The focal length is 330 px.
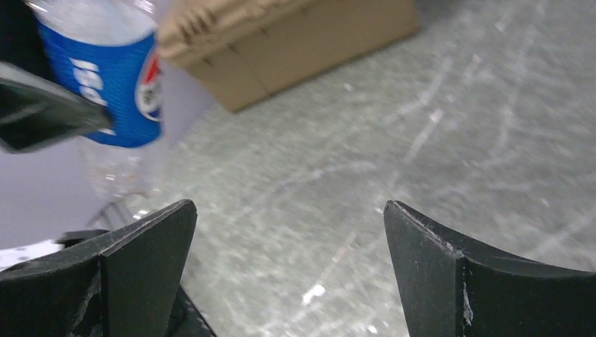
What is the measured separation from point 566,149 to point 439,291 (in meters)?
0.379

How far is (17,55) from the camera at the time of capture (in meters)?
0.218

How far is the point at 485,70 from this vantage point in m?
0.472

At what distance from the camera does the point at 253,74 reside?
627 mm

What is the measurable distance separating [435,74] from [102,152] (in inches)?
18.56

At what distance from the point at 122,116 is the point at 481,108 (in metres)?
0.429

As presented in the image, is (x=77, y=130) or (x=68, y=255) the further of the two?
(x=77, y=130)

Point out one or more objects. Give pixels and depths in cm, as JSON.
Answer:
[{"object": "tan toolbox", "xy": [294, 39], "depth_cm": 57.4}]

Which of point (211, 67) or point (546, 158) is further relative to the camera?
point (211, 67)

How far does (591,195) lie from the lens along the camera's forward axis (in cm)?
32.4

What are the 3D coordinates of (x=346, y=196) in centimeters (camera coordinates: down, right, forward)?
(3.9, 6.7, 46.0)

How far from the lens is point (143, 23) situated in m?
0.183

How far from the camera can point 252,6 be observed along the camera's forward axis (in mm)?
515

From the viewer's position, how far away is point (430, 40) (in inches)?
22.01

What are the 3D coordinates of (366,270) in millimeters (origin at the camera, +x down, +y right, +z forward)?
(121, 81, 388)

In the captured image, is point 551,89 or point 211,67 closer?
point 551,89

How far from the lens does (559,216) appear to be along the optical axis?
0.327 meters

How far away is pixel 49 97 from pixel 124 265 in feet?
0.511
